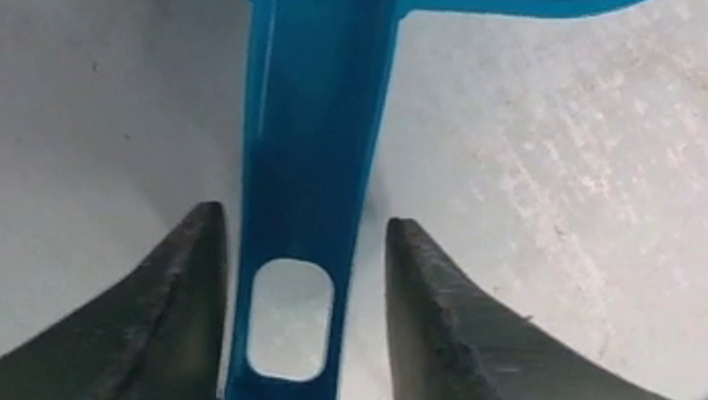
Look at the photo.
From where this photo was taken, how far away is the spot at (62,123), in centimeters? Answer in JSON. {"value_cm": 15.2}
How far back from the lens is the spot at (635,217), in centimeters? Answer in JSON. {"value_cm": 16.1}
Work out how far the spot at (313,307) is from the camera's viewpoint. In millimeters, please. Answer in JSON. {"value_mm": 164}
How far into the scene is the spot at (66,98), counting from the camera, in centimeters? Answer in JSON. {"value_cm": 15.1}
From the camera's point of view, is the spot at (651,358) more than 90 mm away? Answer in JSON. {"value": true}
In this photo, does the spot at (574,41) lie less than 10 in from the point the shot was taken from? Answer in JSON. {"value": true}
